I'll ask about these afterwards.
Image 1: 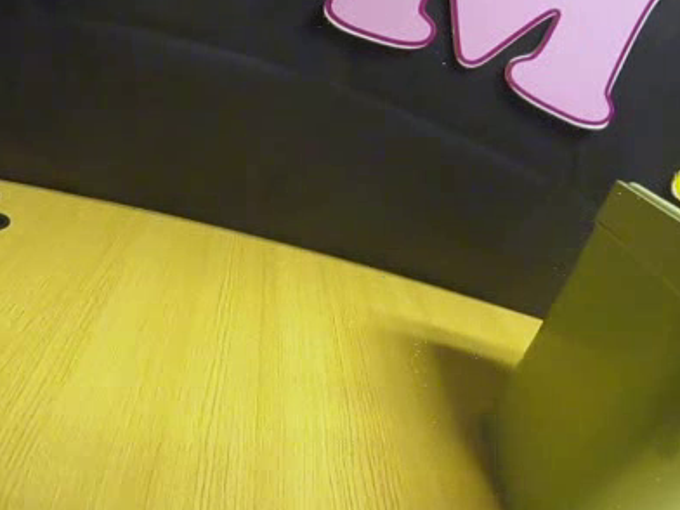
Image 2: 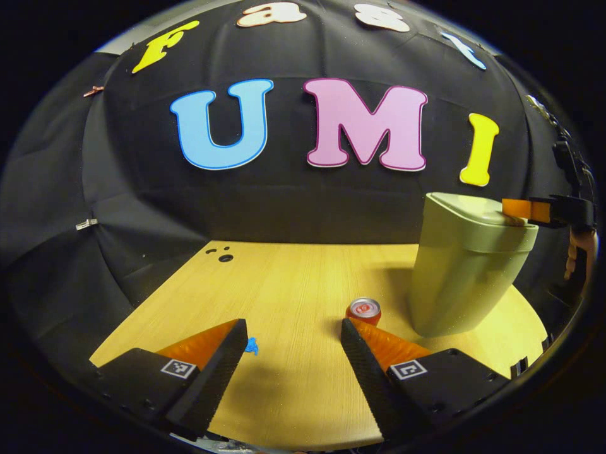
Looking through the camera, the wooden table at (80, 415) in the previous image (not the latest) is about 348 millimetres away.
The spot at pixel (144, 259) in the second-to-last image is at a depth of 606 millimetres.
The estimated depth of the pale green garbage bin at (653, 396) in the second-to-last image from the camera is 310 millimetres.
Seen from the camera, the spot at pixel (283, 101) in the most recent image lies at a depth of 472 millimetres.
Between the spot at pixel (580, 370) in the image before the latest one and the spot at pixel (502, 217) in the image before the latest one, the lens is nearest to the spot at pixel (580, 370) in the image before the latest one.
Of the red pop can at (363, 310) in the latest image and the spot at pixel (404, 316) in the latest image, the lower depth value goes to the red pop can at (363, 310) in the latest image.
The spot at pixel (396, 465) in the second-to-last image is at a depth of 423 millimetres.
